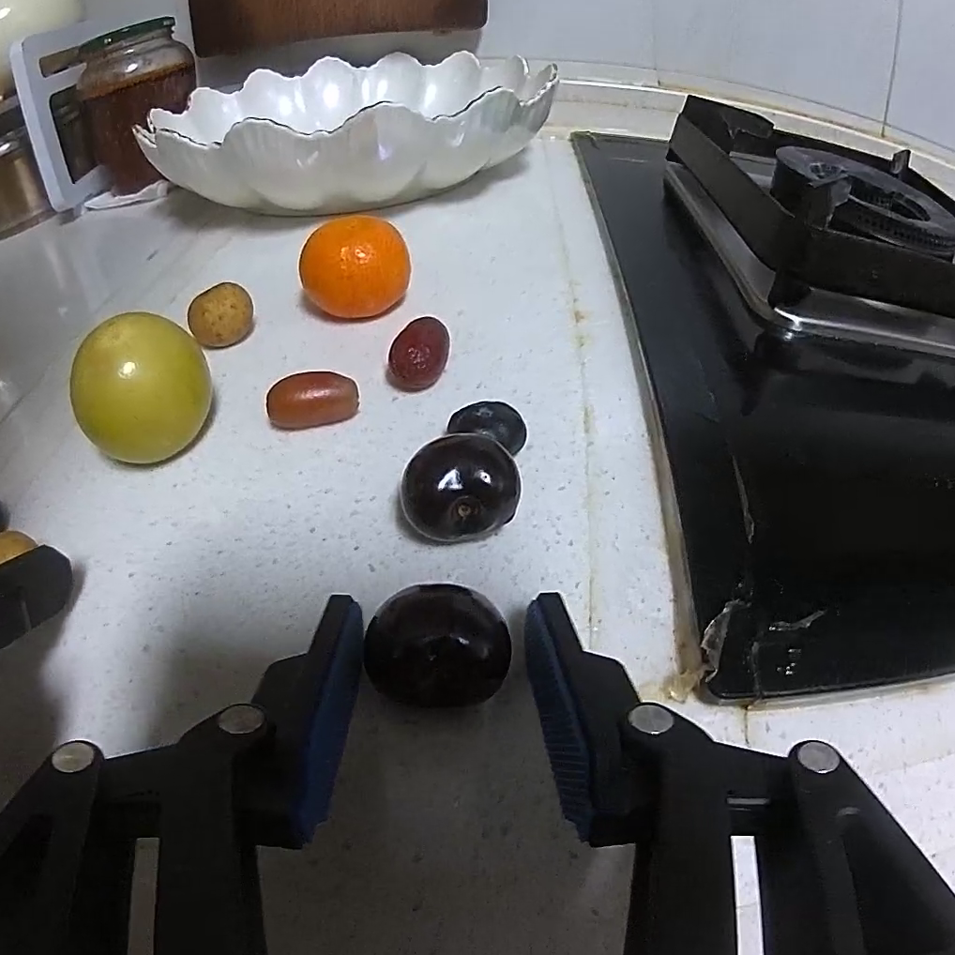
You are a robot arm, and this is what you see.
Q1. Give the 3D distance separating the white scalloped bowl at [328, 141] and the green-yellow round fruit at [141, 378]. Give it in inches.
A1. 6.3

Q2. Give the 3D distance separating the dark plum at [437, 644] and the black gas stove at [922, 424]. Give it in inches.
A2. 7.8

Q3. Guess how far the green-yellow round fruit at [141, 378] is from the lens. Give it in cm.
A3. 15.3

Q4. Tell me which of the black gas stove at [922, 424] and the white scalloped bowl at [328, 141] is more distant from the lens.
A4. white scalloped bowl

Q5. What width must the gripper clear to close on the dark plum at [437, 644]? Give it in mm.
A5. 30

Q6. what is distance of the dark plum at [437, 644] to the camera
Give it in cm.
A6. 10.6

